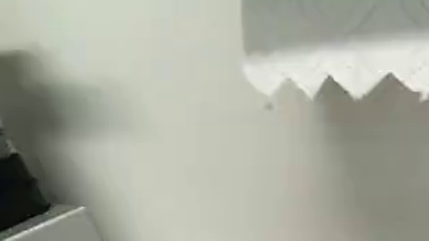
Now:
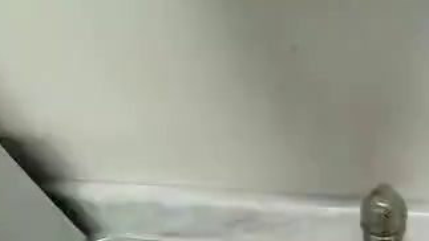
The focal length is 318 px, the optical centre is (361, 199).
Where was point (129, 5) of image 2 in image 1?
[266, 178]
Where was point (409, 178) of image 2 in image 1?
out of view
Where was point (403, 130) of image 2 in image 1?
out of view
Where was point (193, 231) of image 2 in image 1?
out of view
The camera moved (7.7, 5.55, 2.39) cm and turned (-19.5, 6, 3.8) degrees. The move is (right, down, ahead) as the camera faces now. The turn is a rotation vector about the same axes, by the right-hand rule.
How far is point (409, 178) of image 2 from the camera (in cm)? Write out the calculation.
Same point in image 1: out of view, so can't triangulate
Depth by eye: about 42.3 cm
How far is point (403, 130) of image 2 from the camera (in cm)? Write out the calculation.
Same point in image 1: out of view, so can't triangulate
Depth by eye: about 37.6 cm
